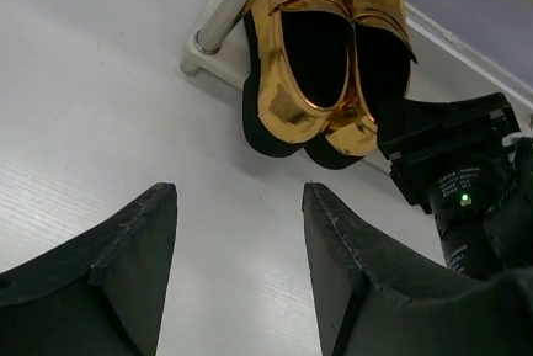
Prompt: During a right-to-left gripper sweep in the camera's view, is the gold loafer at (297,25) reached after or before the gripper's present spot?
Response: before

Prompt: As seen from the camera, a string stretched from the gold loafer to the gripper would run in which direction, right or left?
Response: left

